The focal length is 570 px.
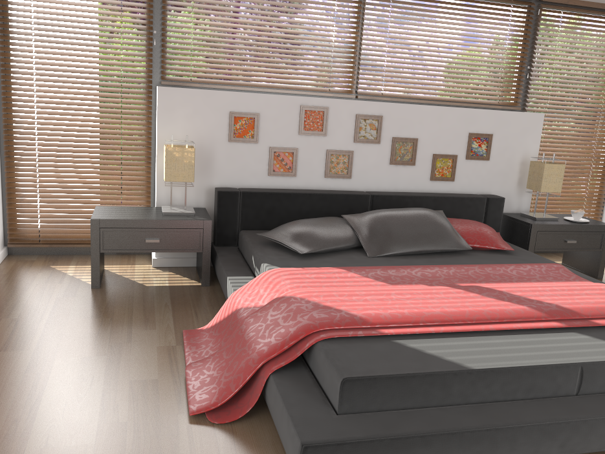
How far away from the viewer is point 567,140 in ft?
16.0

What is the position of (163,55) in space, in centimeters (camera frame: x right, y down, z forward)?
(-95, -116, 389)

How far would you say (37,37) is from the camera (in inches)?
146

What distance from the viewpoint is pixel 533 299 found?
261 centimetres

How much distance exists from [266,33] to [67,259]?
6.86 ft

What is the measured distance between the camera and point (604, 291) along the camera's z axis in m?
2.80

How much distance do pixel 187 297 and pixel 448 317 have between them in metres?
1.64

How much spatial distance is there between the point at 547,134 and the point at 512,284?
2.53 meters

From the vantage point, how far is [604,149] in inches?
196

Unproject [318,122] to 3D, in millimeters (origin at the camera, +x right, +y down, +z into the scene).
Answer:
(112, -726, 3988)

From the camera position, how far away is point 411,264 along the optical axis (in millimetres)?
3255

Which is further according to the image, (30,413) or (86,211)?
(86,211)

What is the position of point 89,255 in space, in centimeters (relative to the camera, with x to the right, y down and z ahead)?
(-151, 20, 406)

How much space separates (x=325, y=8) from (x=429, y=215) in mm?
1701

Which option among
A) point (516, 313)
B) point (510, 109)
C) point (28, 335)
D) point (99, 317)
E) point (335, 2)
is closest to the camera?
point (516, 313)

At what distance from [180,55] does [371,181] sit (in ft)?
5.28

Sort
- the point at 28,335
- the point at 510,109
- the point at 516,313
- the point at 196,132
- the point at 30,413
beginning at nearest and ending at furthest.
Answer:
the point at 30,413, the point at 516,313, the point at 28,335, the point at 196,132, the point at 510,109

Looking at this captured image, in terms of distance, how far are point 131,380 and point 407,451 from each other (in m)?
1.19

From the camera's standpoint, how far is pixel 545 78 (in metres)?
4.70

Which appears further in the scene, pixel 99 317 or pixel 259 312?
pixel 99 317

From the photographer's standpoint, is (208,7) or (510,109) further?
(510,109)

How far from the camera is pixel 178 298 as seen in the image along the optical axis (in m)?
3.34

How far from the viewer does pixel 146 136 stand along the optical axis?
4.00 metres
